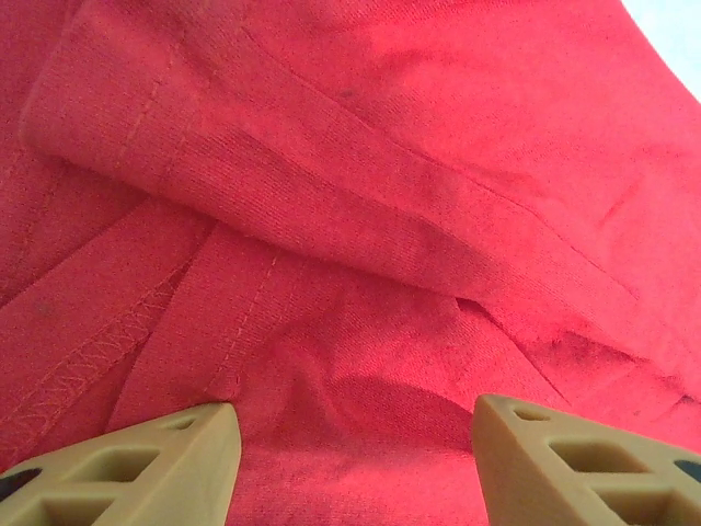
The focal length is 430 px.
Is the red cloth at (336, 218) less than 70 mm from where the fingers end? yes
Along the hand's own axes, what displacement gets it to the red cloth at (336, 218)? left by 3 mm, up by 41 mm, forward by 14 mm
